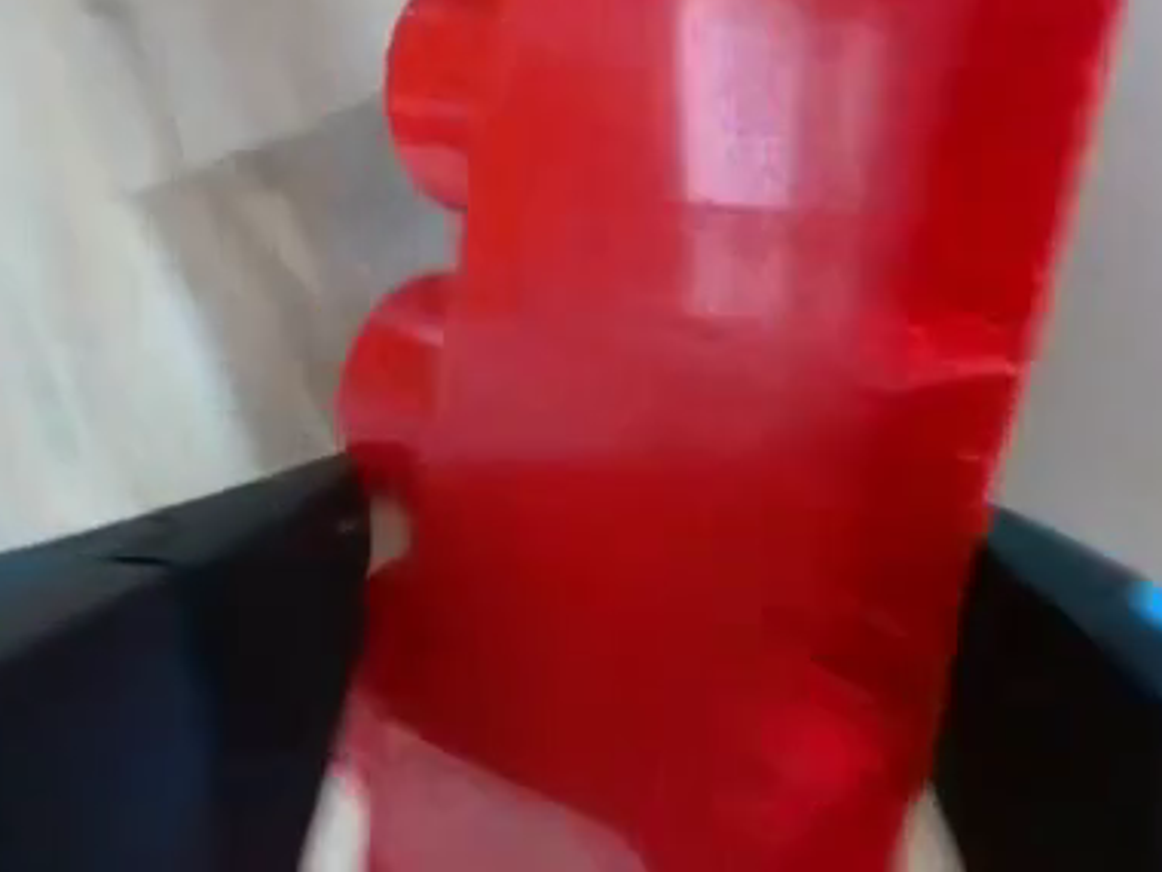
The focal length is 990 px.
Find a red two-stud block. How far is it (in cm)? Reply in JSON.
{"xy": [744, 96], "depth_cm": 7.2}
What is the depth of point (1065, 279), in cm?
10.6
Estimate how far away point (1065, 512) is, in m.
0.109
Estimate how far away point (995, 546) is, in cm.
8.1
